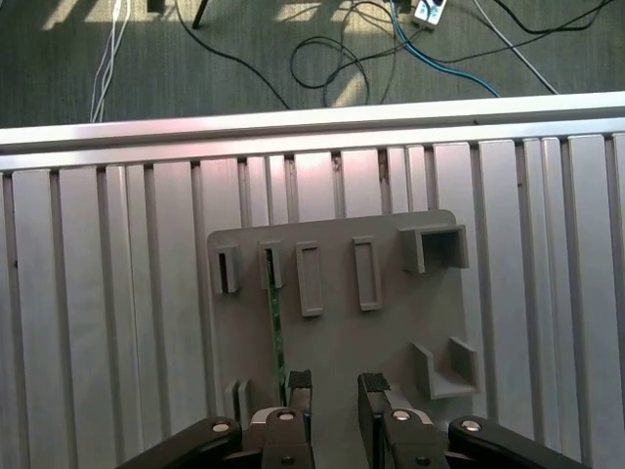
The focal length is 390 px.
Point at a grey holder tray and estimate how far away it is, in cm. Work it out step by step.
Position in the image: (369, 285)
Opposite edges: (216, 355), (464, 333)
Size in pixels = √((464 − 216)² + (355 − 333)²) = 249 px
Actual size ≈ 20.6 cm
Distance = focal length × actual size / size in pixels = 390 × 20.6 / 249 = 32.3 cm
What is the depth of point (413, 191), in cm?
32.9
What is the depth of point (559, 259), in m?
0.331
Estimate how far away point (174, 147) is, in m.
0.326
